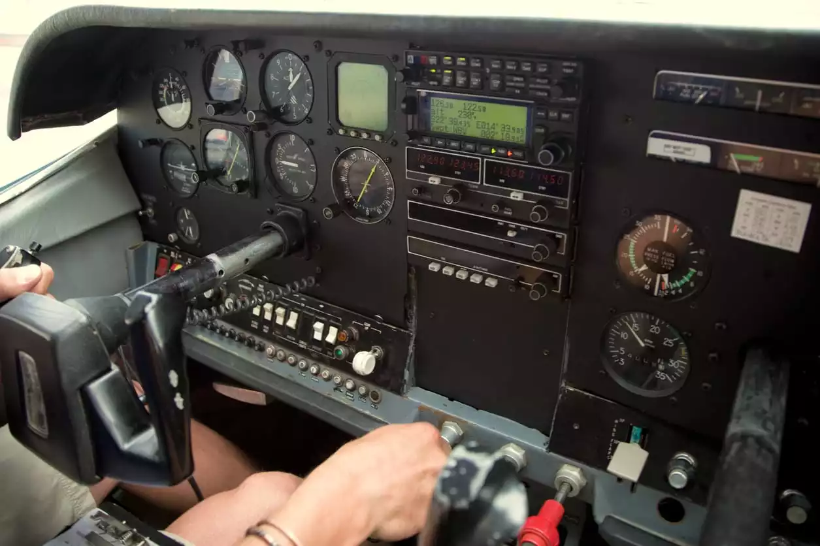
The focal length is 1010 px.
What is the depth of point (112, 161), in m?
1.309
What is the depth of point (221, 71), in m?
1.146
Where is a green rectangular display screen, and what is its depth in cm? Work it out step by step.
Location: (479, 119)
Edges: (430, 112), (526, 127)
Apparent span = sqrt((526 - 430)**2 + (127 - 112)**2) = 97 px
Real span ~ 9.1 cm
Depth = focal length * real span / apparent span = 1010 * 9.1 / 97 = 94.8 cm
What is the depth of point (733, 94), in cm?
80.1
